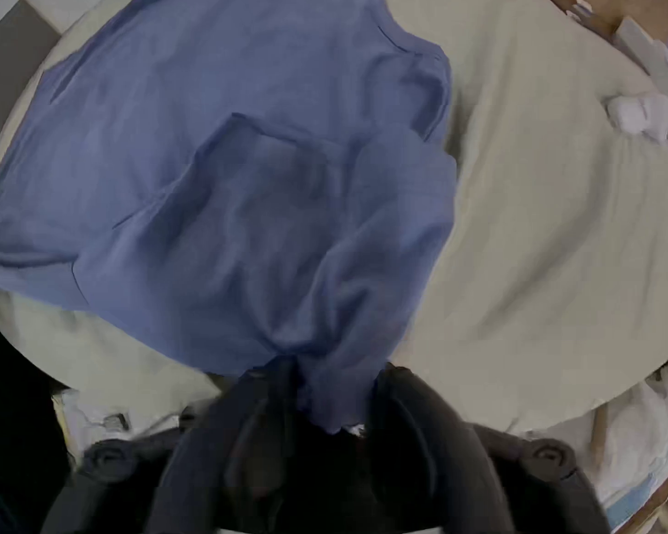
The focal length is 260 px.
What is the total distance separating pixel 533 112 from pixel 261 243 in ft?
0.652

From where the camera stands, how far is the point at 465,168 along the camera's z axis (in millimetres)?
121

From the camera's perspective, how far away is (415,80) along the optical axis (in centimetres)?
13.1

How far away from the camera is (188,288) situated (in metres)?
0.128

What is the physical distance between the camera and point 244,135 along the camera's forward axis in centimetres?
13.3

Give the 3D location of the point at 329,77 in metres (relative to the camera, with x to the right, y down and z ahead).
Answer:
(-0.002, -0.117, 0.133)

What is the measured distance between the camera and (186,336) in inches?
5.18

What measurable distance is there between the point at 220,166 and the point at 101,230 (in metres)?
0.102

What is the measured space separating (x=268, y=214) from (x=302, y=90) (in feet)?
0.266

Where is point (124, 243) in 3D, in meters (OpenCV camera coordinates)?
(-0.130, -0.013, 0.128)

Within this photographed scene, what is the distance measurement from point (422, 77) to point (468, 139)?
0.052 m

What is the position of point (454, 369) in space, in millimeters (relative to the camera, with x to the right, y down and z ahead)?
(63, 54, 121)

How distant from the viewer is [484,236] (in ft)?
0.402

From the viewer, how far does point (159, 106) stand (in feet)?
0.436

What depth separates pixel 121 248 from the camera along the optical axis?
0.128 meters

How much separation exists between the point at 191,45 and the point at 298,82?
0.105 metres

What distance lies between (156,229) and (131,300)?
48 mm

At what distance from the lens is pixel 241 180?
0.431 ft
